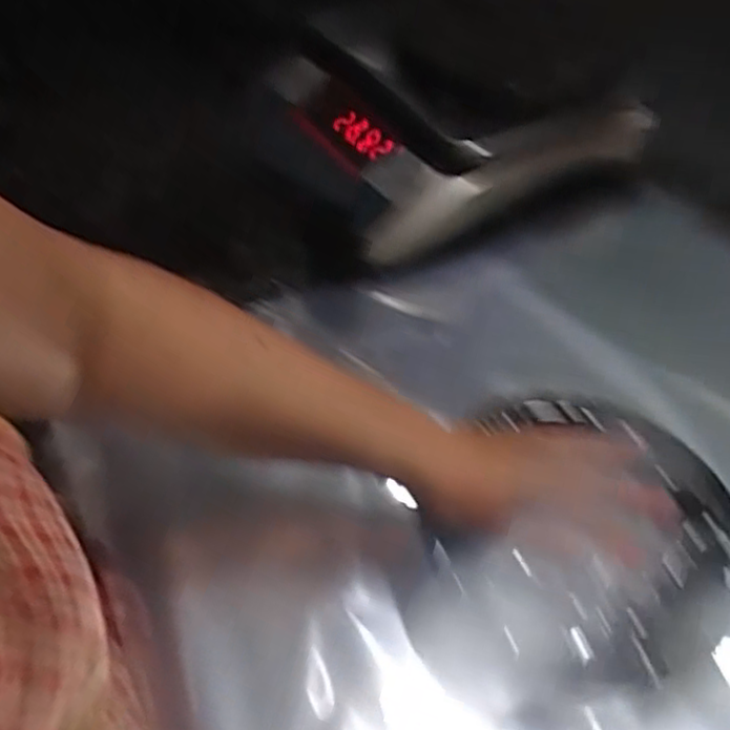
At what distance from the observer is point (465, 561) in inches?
15.98

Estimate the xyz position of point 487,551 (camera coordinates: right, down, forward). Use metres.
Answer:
(0.068, 0.104, 0.404)

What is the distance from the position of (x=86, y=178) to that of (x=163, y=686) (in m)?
0.46

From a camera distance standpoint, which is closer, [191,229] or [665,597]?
[665,597]

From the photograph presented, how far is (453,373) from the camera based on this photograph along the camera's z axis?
0.70m

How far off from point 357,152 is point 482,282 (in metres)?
0.16

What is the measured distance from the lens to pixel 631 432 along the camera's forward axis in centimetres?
46.3

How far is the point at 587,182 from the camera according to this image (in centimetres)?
70.1

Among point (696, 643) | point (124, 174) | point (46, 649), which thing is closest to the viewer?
point (46, 649)

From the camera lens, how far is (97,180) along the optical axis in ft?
2.14

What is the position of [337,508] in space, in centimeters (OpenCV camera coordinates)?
(-1.8, 9.5, 48.2)

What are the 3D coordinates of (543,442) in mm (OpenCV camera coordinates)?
(110, 48, 450)

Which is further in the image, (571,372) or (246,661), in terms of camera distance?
(571,372)

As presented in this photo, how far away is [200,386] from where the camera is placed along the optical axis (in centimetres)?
37.4

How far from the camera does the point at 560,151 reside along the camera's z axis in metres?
0.65

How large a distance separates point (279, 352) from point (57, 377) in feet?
0.35

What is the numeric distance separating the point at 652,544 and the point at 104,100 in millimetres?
587

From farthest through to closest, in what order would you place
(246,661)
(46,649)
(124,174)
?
(124,174)
(246,661)
(46,649)

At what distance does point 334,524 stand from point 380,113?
0.39m

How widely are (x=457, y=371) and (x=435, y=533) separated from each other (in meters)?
0.30

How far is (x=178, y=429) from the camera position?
0.39m

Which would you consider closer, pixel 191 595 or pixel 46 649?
pixel 46 649

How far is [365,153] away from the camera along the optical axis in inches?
25.89
